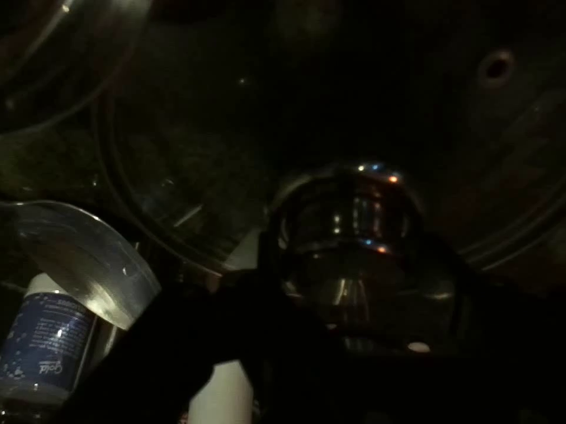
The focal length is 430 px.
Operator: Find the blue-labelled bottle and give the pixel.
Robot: column 42, row 341
